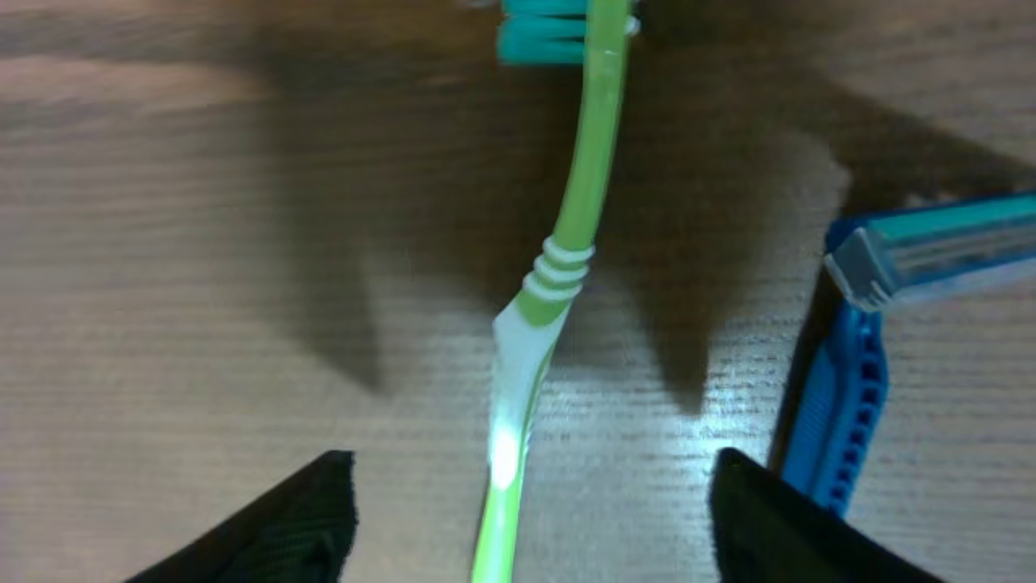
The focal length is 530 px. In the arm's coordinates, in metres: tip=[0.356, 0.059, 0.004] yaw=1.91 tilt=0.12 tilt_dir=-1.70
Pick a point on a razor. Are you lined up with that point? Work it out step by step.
Razor: pixel (842, 389)
Where the gripper would land: (521, 440)
Error right in the image ≈ 0.057 m
Error up in the image ≈ 0.017 m
Image right, in the arm's axes = (cos(yaw), sin(yaw)) = (cos(1.91), sin(1.91)) = (-0.333, 0.943)
Image up, in the arm's axes = (-sin(yaw), cos(yaw)) = (-0.943, -0.333)
Move = error right * image right + error up * image up = 0.057 * (-0.333, 0.943) + 0.017 * (-0.943, -0.333) = (-0.035, 0.048) m
Goal = tip + move = (0.356, 0.059) + (-0.035, 0.048) = (0.321, 0.107) m
Length of the move = sqrt((-0.035)^2 + 0.048^2) = 0.059 m
Lined up (within 0.02 m)? 0.059 >= 0.02, so no
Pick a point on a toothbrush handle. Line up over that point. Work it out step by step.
Toothbrush handle: pixel (559, 276)
Where the gripper would land: (521, 440)
Error right in the image ≈ 0.006 m
Error up in the image ≈ 0.037 m
Image right, in the arm's axes = (cos(yaw), sin(yaw)) = (cos(1.91), sin(1.91)) = (-0.333, 0.943)
Image up, in the arm's axes = (-sin(yaw), cos(yaw)) = (-0.943, -0.333)
Move = error right * image right + error up * image up = 0.006 * (-0.333, 0.943) + 0.037 * (-0.943, -0.333) = (-0.037, -0.007) m
Goal = tip + move = (0.356, 0.059) + (-0.037, -0.007) = (0.319, 0.052) m
Length of the move = sqrt((-0.037)^2 + (-0.007)^2) = 0.038 m
Already lined up (within 0.02 m)? 0.038 >= 0.02, so no
